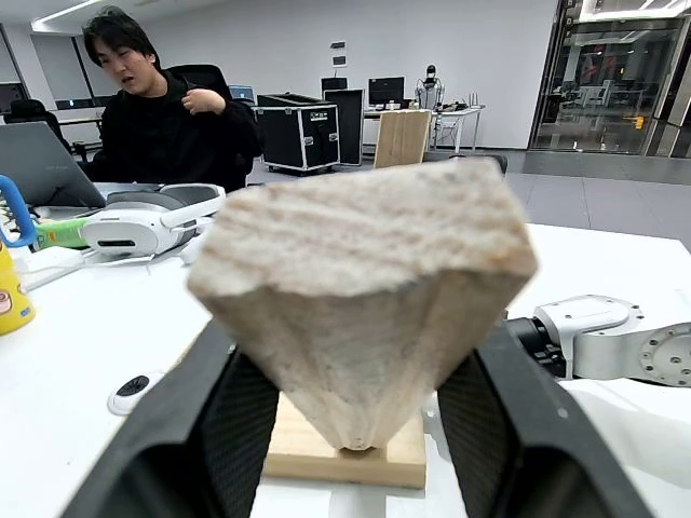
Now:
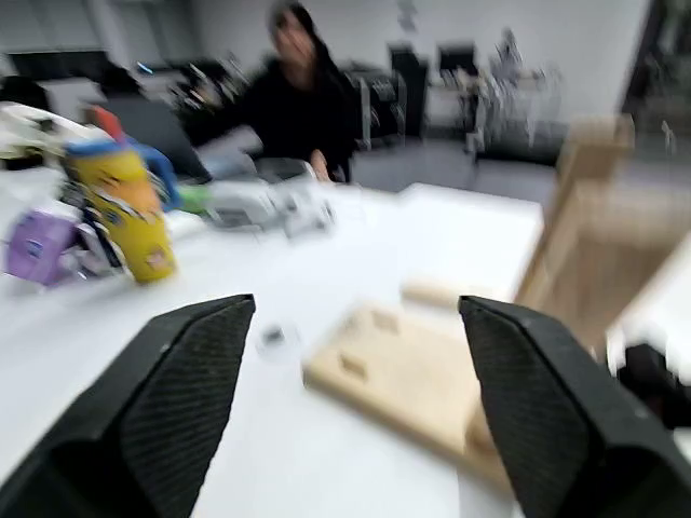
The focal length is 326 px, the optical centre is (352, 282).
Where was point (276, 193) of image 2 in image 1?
[174, 218]
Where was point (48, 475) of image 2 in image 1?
on the gripper
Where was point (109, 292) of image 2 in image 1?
out of view
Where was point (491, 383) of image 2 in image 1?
on the gripper
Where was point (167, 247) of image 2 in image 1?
[18, 291]
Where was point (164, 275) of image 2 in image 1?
[12, 324]
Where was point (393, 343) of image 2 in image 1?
hidden
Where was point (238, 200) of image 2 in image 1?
[123, 227]
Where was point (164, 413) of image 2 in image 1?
on the gripper
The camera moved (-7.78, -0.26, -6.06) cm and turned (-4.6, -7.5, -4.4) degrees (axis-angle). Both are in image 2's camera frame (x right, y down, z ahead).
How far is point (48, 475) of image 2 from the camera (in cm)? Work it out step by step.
In image 1: it moves with the camera, so can't triangulate
Depth by eye ≈ 4.3 cm
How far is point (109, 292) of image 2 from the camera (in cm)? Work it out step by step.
In image 1: out of view, so can't triangulate
Depth by eye ≈ 50.9 cm
